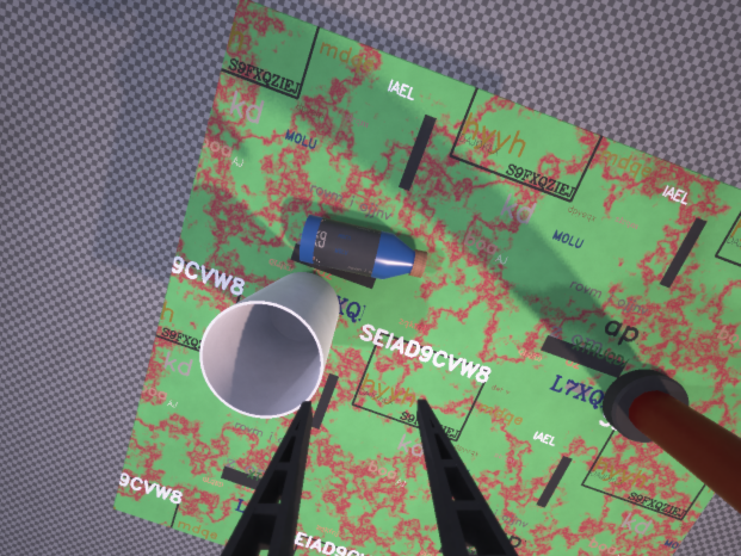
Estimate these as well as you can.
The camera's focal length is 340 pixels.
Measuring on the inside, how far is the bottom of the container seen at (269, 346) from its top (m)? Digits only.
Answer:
0.16
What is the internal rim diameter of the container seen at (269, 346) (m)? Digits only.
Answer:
0.09
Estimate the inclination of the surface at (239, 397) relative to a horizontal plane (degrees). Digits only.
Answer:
89
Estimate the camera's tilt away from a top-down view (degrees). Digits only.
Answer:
10
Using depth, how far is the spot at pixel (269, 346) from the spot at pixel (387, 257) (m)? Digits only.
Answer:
0.17
